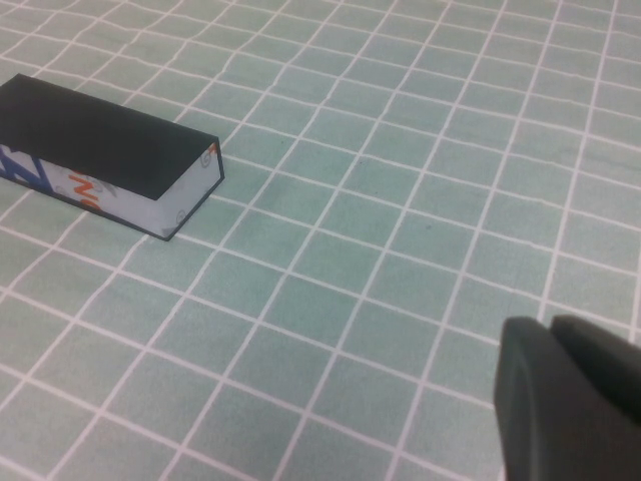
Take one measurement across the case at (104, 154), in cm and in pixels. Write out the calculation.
Physical span ≈ 7.7 cm
Edge pixels: (86, 210), (120, 106)
Span in the image = √((120 - 86)² + (210 - 106)²) = 109 px
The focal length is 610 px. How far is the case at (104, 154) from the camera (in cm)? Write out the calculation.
Distance from the camera = focal length · physical span / span in the image = 610 · 7.7 / 109 = 43.1 cm
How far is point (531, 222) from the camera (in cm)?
41.7
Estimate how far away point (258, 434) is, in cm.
31.6
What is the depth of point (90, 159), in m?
0.396
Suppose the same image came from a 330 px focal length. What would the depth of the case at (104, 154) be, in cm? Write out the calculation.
Distance from the camera = focal length · physical span / span in the image = 330 · 7.7 / 109 = 23.3 cm
